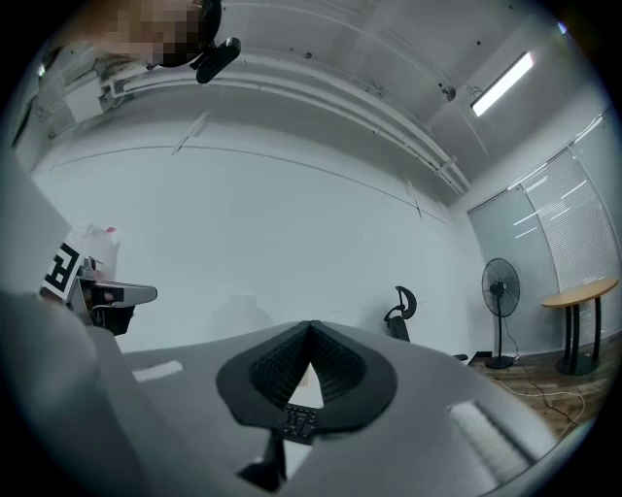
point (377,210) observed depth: 1261 millimeters
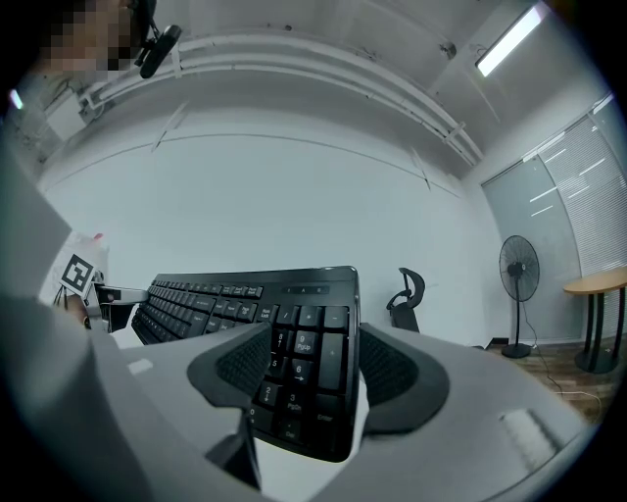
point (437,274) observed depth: 997 millimeters
